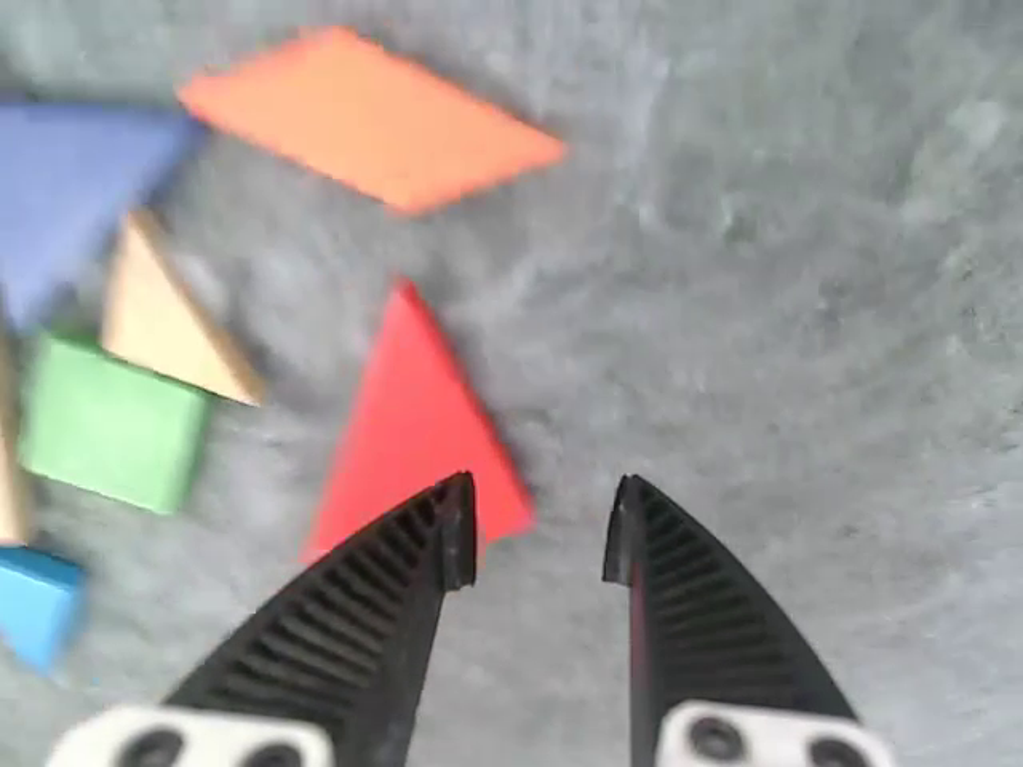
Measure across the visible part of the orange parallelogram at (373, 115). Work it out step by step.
Physical size ≈ 2.7 cm
Edges: (343, 183), (400, 58)
Size in pixels = √((400 − 343)² + (183 − 58)²) = 137 px
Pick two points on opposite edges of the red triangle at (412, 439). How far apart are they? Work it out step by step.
Physical size ≈ 4.4 cm
Edges: (348, 419), (517, 473)
Size in pixels = √((517 − 348)² + (473 − 419)²) = 177 px
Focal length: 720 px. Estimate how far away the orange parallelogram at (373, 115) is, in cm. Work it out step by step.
Depth = focal length × physical size / size in pixels = 720 × 2.7 / 137 = 14.2 cm
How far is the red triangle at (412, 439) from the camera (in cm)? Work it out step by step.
Depth = focal length × physical size / size in pixels = 720 × 4.4 / 177 = 17.9 cm
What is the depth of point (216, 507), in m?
0.188
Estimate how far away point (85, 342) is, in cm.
16.5
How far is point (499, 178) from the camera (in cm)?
15.3
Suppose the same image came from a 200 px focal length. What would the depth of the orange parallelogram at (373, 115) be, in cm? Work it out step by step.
Depth = focal length × physical size / size in pixels = 200 × 2.7 / 137 = 3.9 cm
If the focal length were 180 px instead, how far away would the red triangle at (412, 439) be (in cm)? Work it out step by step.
Depth = focal length × physical size / size in pixels = 180 × 4.4 / 177 = 4.5 cm
